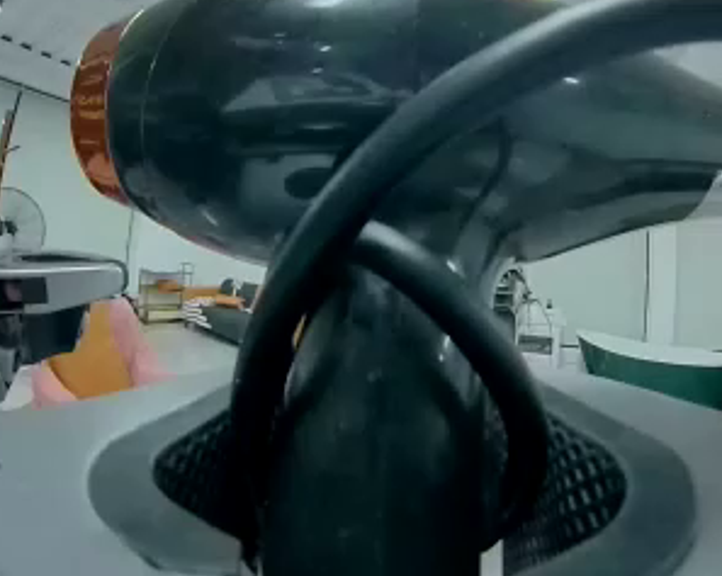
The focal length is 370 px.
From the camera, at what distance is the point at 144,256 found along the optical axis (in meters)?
5.00

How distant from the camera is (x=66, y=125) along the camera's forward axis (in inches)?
152.98

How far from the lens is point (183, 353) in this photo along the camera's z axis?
3.96 meters

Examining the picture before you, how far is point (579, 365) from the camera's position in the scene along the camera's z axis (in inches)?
119.28

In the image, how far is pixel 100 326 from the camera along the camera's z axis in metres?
1.79

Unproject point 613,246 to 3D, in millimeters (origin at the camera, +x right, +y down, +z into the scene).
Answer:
(2309, -277, 2964)

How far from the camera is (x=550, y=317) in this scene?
9.335 ft

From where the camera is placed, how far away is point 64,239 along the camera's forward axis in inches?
165.30

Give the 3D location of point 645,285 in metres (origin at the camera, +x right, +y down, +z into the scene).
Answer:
(2.544, 0.107, 2.855)

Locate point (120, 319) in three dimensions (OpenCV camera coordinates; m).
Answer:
(-1.307, 0.225, 1.910)

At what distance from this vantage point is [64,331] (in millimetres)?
319

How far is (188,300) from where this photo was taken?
5055 millimetres
